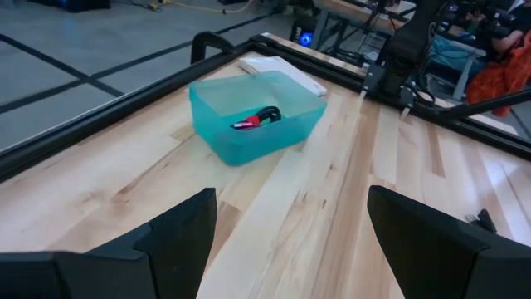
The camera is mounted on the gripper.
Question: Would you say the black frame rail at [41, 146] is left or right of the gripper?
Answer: left

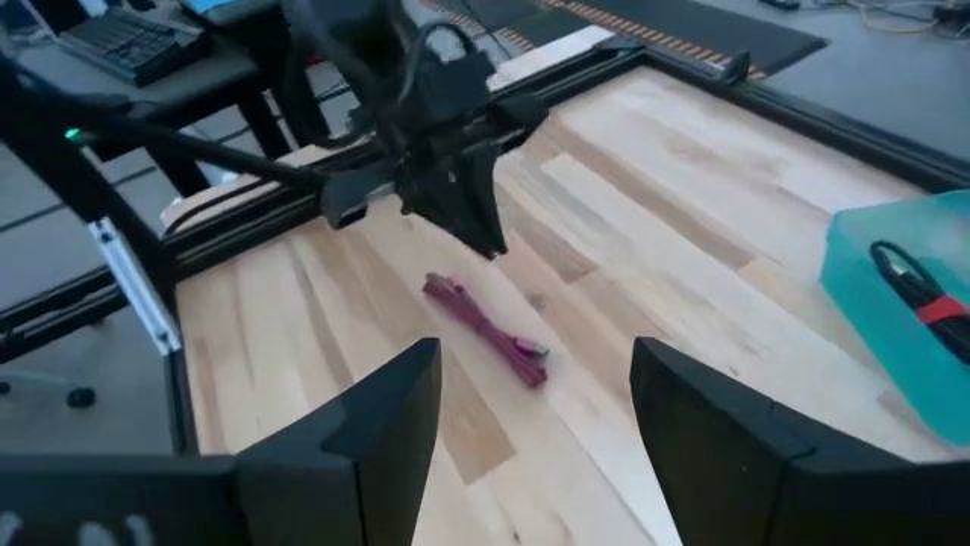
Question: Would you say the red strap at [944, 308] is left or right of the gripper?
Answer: right

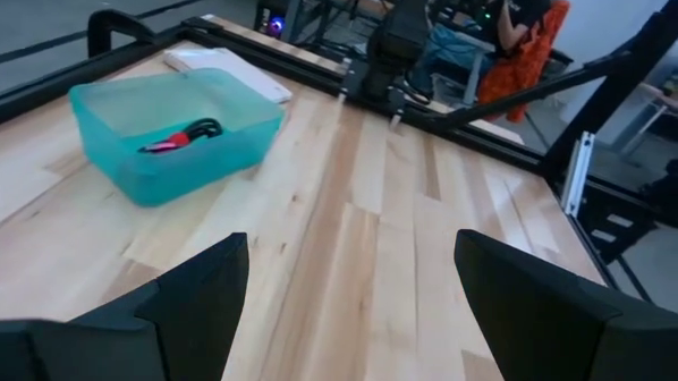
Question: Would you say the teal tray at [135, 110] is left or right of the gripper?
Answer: left

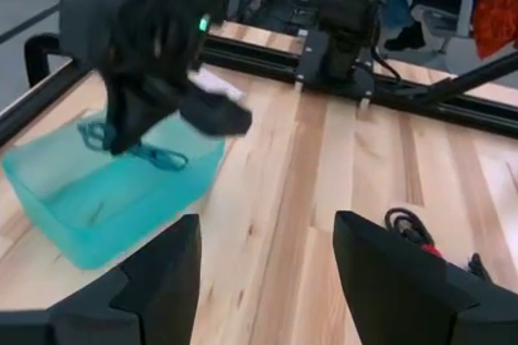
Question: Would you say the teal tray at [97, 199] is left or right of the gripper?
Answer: left

